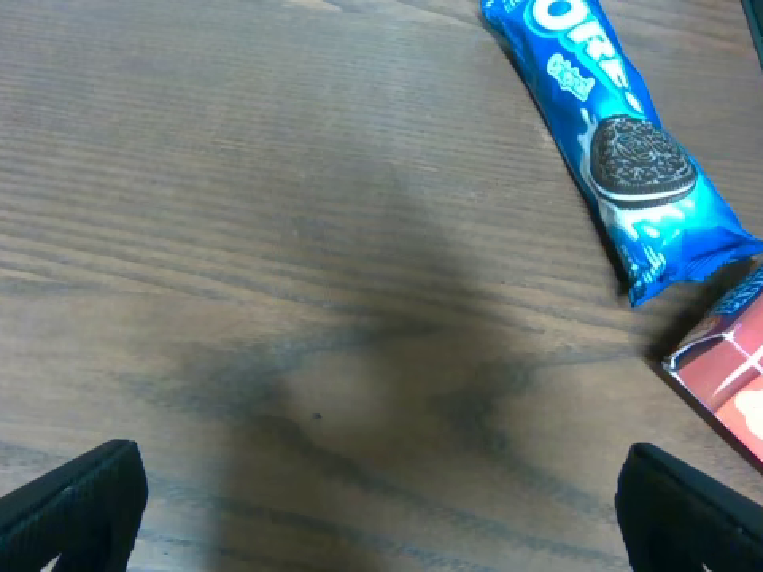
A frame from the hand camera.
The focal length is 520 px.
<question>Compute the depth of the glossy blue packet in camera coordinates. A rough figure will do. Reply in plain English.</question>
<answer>The scene depth at the glossy blue packet is 197 mm.</answer>
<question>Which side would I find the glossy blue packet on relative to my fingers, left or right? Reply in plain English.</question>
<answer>To line up with the glossy blue packet, the gripper must shift right.</answer>
